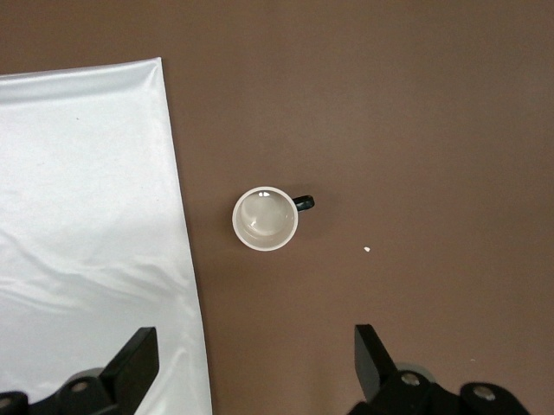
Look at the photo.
How far forward, along the gripper's axis, is the cup @ (264, 212) from the tips of the jaws? Answer in a sentence. Answer: Depth-wise, along the approach, the cup @ (264, 212) lies in front of the fingers by 40.9 centimeters.
